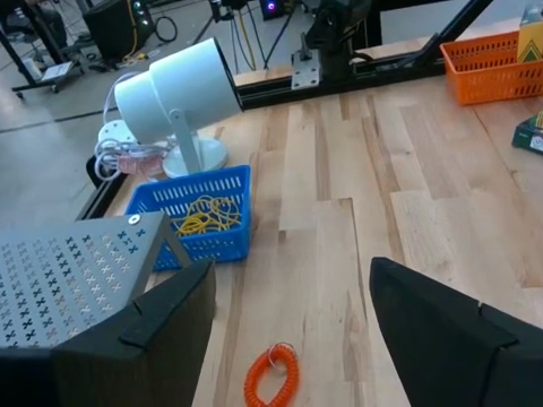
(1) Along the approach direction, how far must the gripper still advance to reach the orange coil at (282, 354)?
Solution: approx. 15.4 centimetres
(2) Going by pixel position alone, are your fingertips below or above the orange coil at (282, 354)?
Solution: above
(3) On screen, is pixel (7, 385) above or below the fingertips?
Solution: below
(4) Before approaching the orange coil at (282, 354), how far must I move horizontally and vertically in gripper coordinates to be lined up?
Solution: right by 0.7 centimetres; down by 17.0 centimetres
